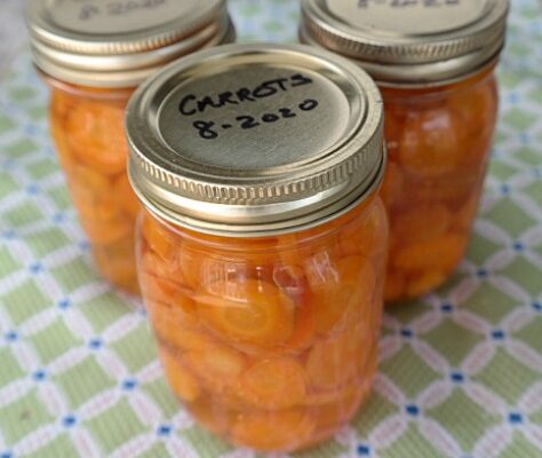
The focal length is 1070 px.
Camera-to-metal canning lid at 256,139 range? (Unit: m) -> That's 0.327 m.
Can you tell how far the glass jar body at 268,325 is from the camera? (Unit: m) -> Roughly 0.331 m from the viewpoint.
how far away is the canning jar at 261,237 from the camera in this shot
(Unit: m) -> It's roughly 0.313 m from the lens.
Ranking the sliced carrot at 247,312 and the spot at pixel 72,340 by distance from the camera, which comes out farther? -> The spot at pixel 72,340, I'd say.
